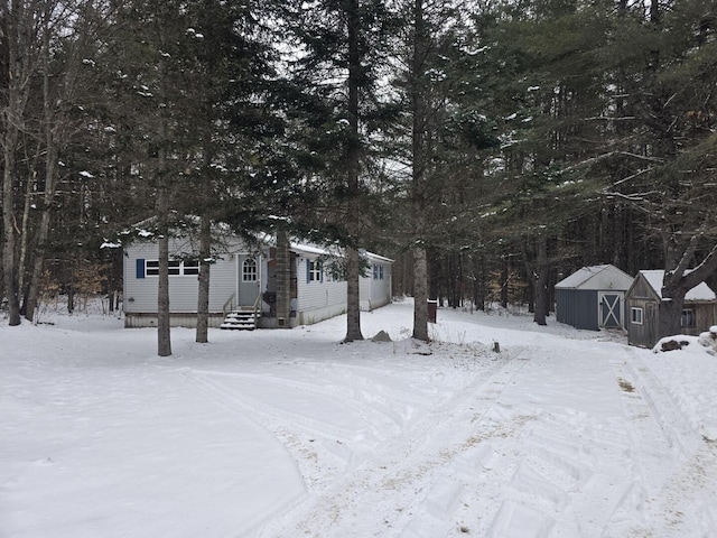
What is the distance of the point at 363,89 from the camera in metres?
11.4

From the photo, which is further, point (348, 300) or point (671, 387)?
point (348, 300)

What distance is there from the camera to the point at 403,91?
1166cm

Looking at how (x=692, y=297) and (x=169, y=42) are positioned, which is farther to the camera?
(x=692, y=297)

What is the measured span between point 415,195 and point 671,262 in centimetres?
910

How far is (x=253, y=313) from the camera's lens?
1772 centimetres

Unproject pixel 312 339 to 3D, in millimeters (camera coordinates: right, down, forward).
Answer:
(-1425, 2146, 14383)

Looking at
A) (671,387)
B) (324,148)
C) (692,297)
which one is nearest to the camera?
(671,387)

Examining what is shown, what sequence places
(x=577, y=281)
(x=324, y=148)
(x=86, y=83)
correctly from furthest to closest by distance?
(x=577, y=281)
(x=86, y=83)
(x=324, y=148)

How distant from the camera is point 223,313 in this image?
1856 centimetres

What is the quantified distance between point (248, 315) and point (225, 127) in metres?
8.36

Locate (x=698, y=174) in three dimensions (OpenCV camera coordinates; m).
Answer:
(8.50, -2.37, 11.73)

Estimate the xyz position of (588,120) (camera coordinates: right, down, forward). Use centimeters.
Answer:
(665, -429, 1355)

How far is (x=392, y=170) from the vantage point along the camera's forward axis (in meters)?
12.1

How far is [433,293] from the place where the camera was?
38.0m

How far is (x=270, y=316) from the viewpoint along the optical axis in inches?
721

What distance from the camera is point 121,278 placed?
2539cm

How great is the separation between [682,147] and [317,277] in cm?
1426

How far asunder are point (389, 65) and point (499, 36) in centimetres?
298

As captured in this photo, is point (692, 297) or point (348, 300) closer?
point (348, 300)

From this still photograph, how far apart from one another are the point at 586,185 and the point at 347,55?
22.7ft

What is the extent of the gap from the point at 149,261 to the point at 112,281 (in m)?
8.36

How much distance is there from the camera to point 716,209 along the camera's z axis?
10742 millimetres
